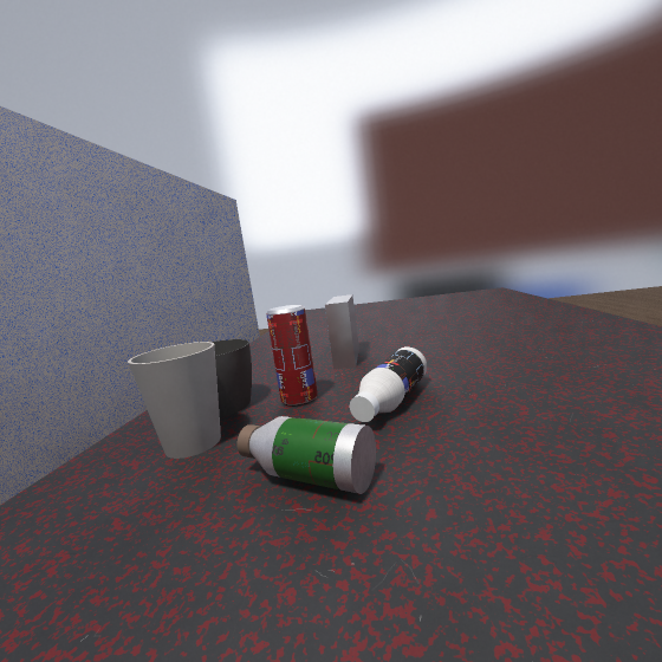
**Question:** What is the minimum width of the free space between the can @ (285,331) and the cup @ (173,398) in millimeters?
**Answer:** 80

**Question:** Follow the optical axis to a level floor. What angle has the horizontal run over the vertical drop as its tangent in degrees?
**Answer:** 79

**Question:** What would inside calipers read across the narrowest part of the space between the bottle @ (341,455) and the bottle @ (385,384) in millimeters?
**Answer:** 61

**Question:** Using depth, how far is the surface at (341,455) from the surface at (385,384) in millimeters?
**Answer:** 146

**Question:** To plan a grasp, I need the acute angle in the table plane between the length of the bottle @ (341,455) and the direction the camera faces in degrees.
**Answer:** 61

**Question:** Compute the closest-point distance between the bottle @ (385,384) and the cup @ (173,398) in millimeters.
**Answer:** 152

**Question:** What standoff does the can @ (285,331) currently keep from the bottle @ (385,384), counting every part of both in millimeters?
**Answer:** 78

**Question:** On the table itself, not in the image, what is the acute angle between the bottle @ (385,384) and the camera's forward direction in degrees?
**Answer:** 32

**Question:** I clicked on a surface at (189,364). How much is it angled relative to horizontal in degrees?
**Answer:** 83

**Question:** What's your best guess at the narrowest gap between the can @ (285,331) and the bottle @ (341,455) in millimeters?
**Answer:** 120

